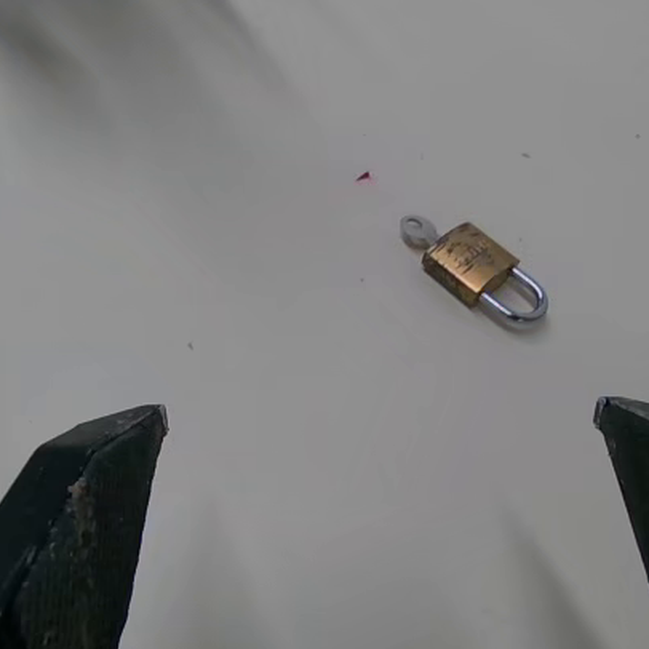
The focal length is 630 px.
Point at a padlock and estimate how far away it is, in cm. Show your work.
Location: (464, 259)
Edge pixels: (412, 216), (537, 320)
Apparent size = sqrt((537 - 412)**2 + (320 - 216)**2) = 163 px
Real size ~ 5.7 cm
Distance from the camera = focal length * real size / apparent size = 630 * 5.7 / 163 = 22.0 cm
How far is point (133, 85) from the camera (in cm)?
24.5
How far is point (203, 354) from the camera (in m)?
0.183
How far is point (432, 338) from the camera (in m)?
0.195
